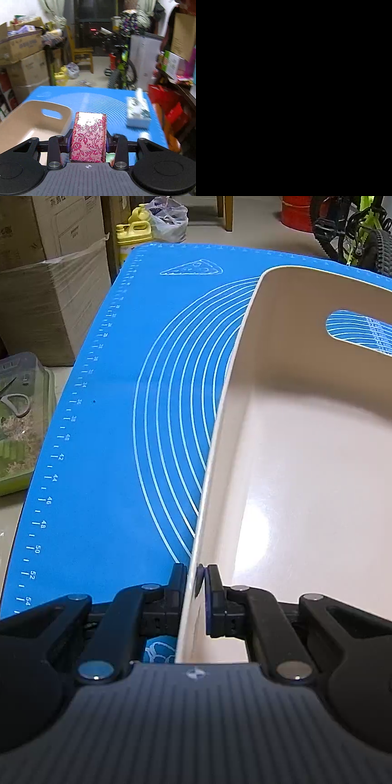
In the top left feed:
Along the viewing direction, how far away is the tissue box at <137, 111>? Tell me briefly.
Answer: Close to 37.6 cm.
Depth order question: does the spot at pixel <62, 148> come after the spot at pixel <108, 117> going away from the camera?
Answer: no
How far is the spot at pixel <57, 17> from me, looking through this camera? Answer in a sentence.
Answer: I'd estimate 142.6 cm.
